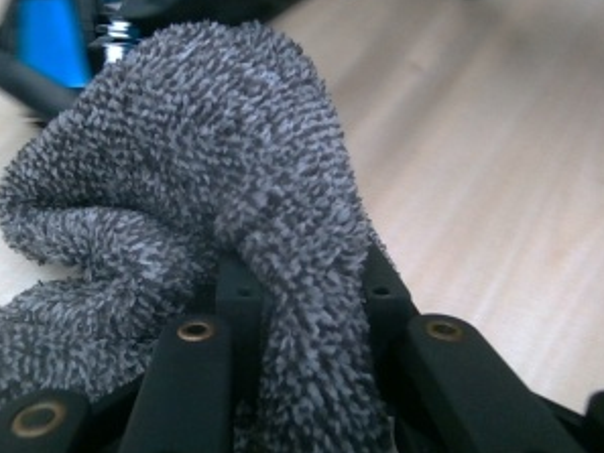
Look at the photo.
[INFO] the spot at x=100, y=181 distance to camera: 9 centimetres
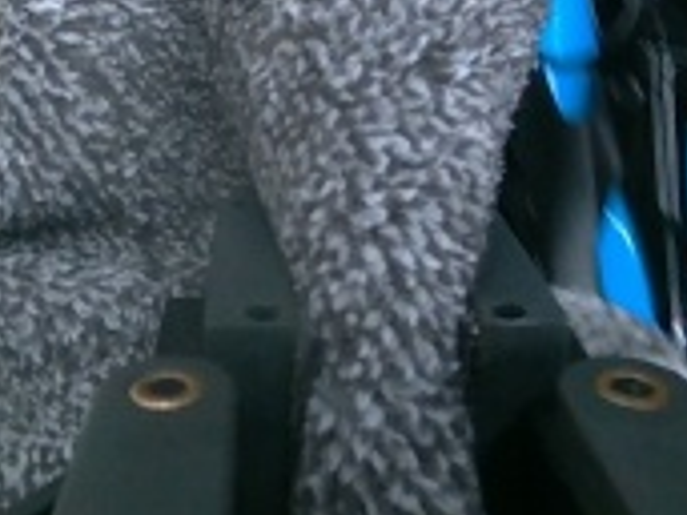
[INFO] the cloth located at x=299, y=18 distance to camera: 8 centimetres
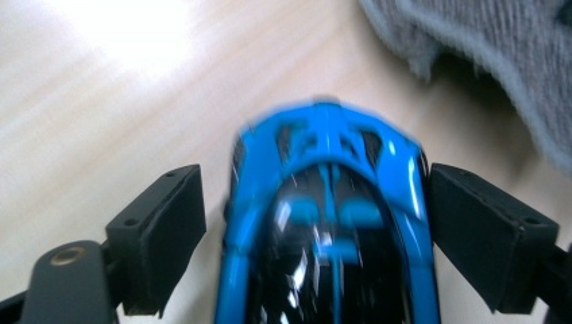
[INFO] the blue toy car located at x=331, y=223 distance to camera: 7 centimetres
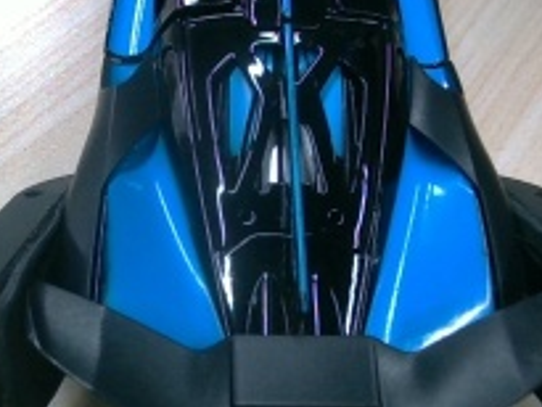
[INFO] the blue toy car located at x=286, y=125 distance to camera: 8 centimetres
